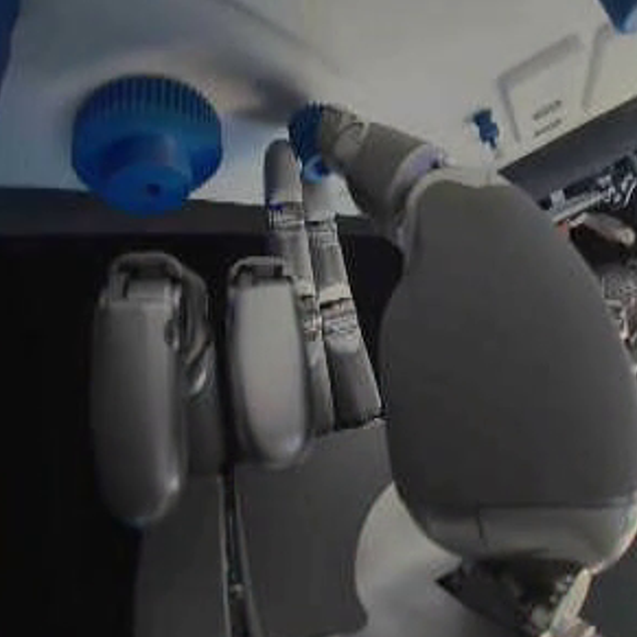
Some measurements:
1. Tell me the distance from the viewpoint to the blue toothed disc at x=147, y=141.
88 mm
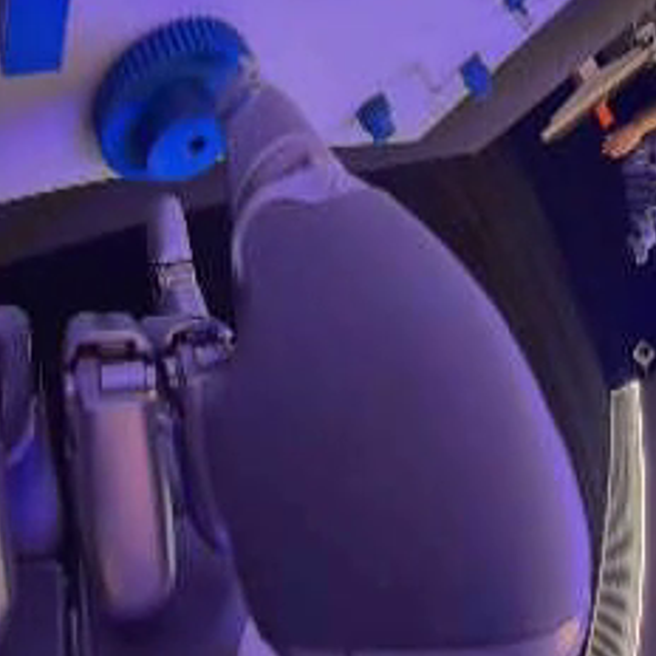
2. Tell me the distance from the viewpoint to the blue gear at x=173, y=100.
100 mm
